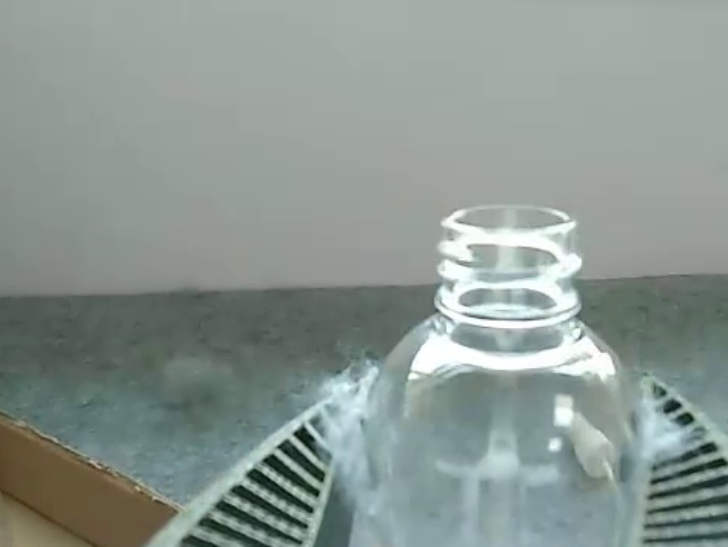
How far apart, point to point, are point (568, 154) and point (434, 171), in cm?
Answer:
9.3cm or so.
how far away is point (287, 467) from point (45, 36)
[cm]
Answer:
Around 36.8cm.
Depth of point (45, 36) from the viewer, in cm?
Answer:
Point (45, 36) sits about 39.9cm away.
Could you estimate how far point (434, 213) is from the camera, in cm?
Answer:
Around 47.4cm.
In the actual world, point (86, 48) is how far from point (30, 207), in cm?
Answer:
Looks like 10.4cm.
Find the distance between point (568, 154) and the camera. [cm]
Answer:
Its depth is about 46.7cm.
Along the viewing direction, how far away is point (434, 171), in cm?
Answer:
Estimated at 46.1cm.
